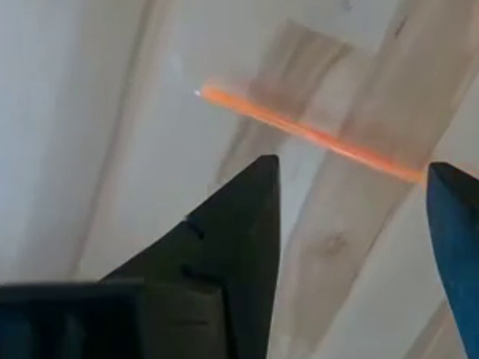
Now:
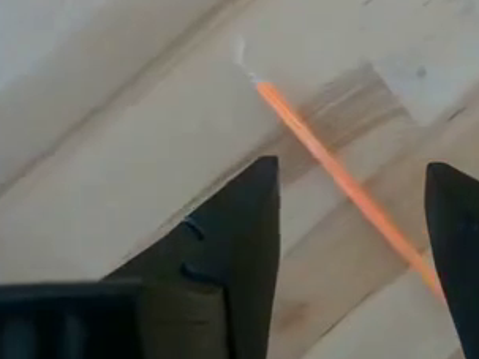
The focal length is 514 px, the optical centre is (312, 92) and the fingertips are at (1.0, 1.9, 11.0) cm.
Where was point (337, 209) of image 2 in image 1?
[327, 159]
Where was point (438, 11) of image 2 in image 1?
out of view
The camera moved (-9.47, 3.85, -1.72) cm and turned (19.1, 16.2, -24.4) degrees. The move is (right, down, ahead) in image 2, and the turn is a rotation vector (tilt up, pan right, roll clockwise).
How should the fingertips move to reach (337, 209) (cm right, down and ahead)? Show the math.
In image 1: (327, 159)
Lens distortion: small
Without the rotation = (327, 159) rotated by (-19.1, -16.2, 24.4) degrees = (101, 318)
Shift in x = 101 - 337 = -236 px
Pixels from centre = 101 - 312 = -211 px
Depth = (focal length × move right - pixels from centre × move ahead) / shift = (514 × (-9.47) - (-211) × (-1.72)) / (-236) = (-4867.58 - 362.92) / (-236) = -5230.5 / (-236) = 22.2 cm
Right of the camera = (x - centre x) × depth / focal length = (337 - 312) × 22.2 / 514 = 1.1 cm
Down from the camera = (y - centre y) × depth / focal length = (209 - 92) × 22.2 / 514 = 5.1 cm
Offset = (right, down, depth) - fingertips = (1.1, 5.1, 22.2) - (1.0, 1.9, 11.0) = (0.1, 3.2, 11.2) cm
Between the fingers? no
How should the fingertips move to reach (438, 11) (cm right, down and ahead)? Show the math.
In image 1: out of view, so can't triangulate
Depth by eye ≈ 22.7 cm
Right of the camera = (x - centre x) × depth / focal length = (438 - 312) × 22.7 / 514 = 5.6 cm
Down from the camera = (y - centre y) × depth / focal length = (11 - 92) × 22.7 / 514 = -3.6 cm
Offset = (right, down, depth) - fingertips = (5.6, -3.6, 22.7) - (1.0, 1.9, 11.0) = (4.6, -5.5, 11.7) cm
Between the fingers? no
